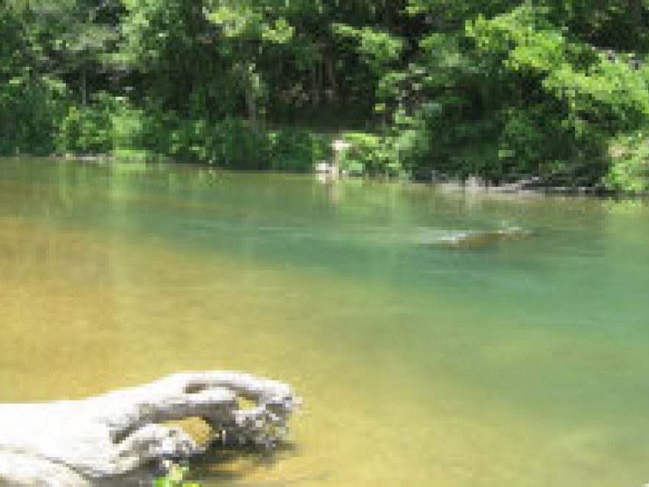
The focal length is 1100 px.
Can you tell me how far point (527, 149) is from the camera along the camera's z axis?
29.8 metres

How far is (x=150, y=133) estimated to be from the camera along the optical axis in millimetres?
36604

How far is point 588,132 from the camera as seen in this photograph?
93.8 ft

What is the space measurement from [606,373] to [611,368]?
186mm

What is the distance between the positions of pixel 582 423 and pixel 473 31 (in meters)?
22.3

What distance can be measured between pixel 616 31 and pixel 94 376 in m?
27.6

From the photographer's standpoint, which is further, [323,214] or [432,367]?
[323,214]

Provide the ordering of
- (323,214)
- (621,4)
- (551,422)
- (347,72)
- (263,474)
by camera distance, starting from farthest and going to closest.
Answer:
(347,72), (621,4), (323,214), (551,422), (263,474)

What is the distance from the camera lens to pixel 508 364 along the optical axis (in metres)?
10.7

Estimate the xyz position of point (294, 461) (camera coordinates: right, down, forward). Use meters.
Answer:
(-0.21, 1.53, 7.71)

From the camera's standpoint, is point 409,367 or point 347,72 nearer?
point 409,367

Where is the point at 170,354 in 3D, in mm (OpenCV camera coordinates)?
(-1478, 1058, 10495)

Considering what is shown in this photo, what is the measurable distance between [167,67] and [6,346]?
28679 millimetres

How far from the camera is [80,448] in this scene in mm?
6682

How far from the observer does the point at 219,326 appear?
1175 centimetres

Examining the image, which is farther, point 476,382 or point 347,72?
point 347,72

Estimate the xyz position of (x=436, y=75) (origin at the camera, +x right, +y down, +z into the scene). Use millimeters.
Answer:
(3289, -4922, 32231)

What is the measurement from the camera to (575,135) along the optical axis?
29040mm

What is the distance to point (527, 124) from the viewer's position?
30.2 metres

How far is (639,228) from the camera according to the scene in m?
21.3

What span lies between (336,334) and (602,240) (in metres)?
9.02

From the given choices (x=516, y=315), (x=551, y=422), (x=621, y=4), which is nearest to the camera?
(x=551, y=422)

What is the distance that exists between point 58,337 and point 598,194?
65.3 ft
